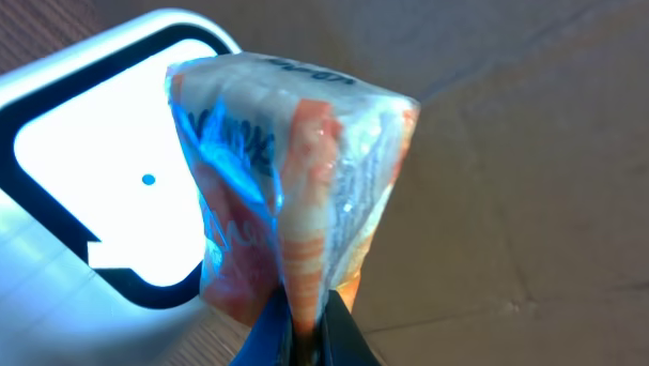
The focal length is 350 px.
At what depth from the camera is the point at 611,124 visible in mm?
147

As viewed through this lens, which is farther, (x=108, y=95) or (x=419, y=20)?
(x=419, y=20)

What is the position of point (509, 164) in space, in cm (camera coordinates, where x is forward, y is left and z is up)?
(17.1, -9.0, 0.9)

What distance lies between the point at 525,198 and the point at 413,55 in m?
0.09

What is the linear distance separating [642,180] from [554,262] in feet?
0.19

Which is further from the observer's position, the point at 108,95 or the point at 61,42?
the point at 61,42

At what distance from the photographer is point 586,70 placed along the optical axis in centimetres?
14.1

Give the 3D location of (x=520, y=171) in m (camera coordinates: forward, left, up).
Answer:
(0.171, -0.095, 0.005)

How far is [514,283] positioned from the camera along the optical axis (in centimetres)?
20.3

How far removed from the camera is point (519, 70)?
0.15 meters

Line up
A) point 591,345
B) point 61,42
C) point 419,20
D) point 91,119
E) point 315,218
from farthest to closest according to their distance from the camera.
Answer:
1. point 591,345
2. point 61,42
3. point 419,20
4. point 91,119
5. point 315,218

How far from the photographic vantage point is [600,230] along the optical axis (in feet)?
0.56

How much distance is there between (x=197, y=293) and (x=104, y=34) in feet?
0.28

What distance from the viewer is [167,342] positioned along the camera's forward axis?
0.10m

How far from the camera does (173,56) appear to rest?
0.12m

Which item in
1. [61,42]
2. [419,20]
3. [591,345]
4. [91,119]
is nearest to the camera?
[91,119]

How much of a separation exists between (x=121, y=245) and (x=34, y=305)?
0.02m

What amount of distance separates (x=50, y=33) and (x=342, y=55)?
0.15 m

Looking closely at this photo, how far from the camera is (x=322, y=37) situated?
0.570 ft

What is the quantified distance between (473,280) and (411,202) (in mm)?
64

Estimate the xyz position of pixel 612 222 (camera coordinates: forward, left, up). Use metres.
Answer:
(0.167, -0.136, -0.019)

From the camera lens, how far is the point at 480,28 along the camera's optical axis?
14.7cm
